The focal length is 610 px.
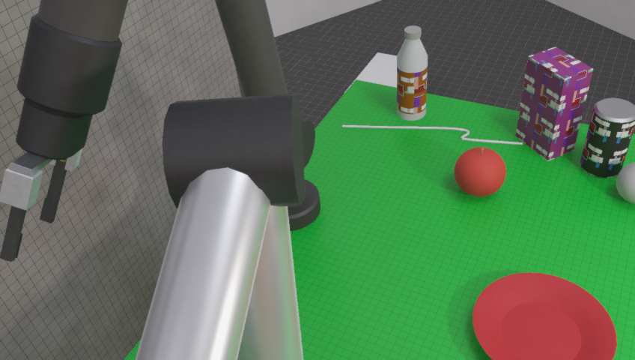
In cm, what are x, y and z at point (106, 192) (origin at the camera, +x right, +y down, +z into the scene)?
(-41.6, 2.4, 119.9)

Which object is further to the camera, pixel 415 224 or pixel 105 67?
pixel 415 224

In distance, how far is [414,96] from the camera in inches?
45.46

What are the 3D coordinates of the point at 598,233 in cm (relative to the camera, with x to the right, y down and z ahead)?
(43.0, 8.2, 92.9)

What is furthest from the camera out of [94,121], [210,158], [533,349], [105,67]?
[94,121]

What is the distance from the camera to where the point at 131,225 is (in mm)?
1289

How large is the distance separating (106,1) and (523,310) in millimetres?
659

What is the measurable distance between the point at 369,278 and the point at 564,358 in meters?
0.282

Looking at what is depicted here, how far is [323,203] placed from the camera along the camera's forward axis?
1034 millimetres

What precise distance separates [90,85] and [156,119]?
2.728 feet

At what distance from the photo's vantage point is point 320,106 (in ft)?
9.686

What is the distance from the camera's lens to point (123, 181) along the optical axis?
4.053ft

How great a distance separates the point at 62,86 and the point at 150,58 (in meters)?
0.793

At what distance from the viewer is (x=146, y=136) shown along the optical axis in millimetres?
1263

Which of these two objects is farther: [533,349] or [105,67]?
[533,349]

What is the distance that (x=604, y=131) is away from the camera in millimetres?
962

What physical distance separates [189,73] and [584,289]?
0.908 meters

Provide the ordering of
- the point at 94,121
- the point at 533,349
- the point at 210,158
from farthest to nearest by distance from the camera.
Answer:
1. the point at 94,121
2. the point at 533,349
3. the point at 210,158

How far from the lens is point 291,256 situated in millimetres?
484

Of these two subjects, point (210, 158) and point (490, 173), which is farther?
point (490, 173)

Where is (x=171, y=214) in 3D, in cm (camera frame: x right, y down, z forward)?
(-33.9, 7.9, 140.4)

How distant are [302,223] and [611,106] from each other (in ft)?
1.731

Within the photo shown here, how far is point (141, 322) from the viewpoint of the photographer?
140.3cm
